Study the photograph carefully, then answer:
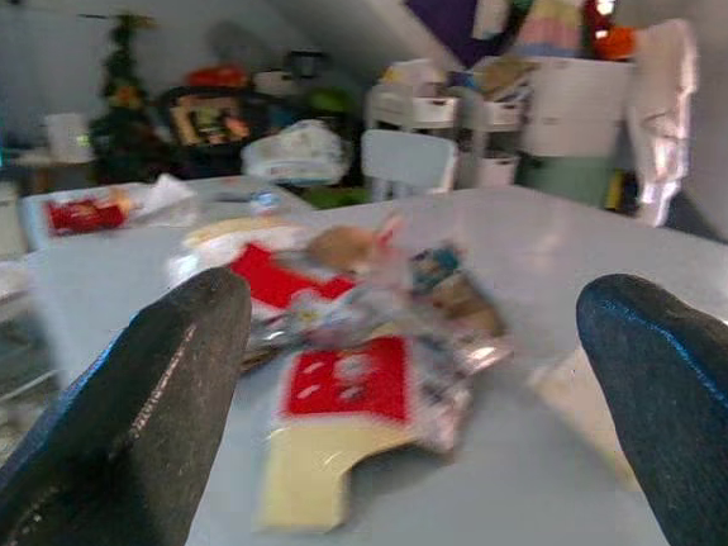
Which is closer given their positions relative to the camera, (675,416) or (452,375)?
(675,416)

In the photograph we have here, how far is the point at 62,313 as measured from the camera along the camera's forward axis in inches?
16.20

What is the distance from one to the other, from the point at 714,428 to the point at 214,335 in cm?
7.0

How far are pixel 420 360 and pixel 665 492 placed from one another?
25.6 cm

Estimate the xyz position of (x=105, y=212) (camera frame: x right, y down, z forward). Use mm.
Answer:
(-631, -149, 1256)

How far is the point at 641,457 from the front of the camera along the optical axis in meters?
0.08

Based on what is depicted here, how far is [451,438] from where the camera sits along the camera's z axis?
11.43 inches

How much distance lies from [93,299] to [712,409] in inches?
17.73

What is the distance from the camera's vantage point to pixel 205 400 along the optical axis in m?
0.08

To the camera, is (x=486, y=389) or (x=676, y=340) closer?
(x=676, y=340)

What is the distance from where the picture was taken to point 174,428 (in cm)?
6.7

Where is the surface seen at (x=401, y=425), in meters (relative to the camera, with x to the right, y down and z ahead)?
(0.020, 0.081, 0.277)

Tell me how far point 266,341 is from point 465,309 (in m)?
0.15

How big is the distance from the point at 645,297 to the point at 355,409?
0.22 metres

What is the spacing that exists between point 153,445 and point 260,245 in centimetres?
40.4

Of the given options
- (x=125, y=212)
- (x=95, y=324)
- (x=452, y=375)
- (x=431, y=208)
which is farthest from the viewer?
(x=125, y=212)

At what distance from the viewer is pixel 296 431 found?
0.923ft

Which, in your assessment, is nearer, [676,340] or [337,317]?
[676,340]

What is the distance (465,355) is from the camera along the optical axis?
0.34 meters

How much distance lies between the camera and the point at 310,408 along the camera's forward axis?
29.1 cm

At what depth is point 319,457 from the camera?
10.27 inches

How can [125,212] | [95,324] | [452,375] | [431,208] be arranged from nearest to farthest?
[452,375] < [95,324] < [431,208] < [125,212]

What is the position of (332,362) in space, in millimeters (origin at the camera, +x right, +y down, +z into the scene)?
(-20, 56, 324)
